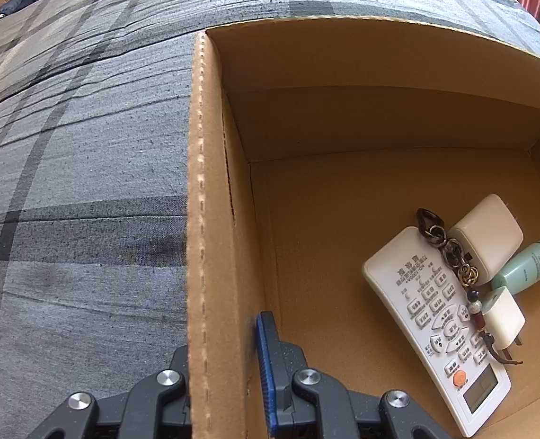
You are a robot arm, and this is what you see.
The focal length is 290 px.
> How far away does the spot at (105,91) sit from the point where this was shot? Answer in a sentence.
The distance between the lens and the spot at (105,91) is 0.274 m.
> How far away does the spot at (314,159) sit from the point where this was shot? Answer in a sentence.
The distance between the lens and the spot at (314,159) is 0.206 m.
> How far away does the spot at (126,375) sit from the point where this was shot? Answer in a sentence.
The distance between the lens and the spot at (126,375) is 0.150 m.
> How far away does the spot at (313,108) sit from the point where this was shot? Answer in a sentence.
The distance between the lens and the spot at (313,108) is 0.163 m.
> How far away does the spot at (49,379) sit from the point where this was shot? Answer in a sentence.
The distance between the lens and the spot at (49,379) is 0.144 m.
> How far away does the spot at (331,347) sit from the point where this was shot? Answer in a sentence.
The distance between the lens and the spot at (331,347) is 0.155 m.
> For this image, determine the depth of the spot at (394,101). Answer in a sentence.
The spot at (394,101) has a depth from the camera of 0.155 m.
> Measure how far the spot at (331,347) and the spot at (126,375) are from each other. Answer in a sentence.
In the real scene, the spot at (331,347) and the spot at (126,375) are separated by 0.129 m, point to point.
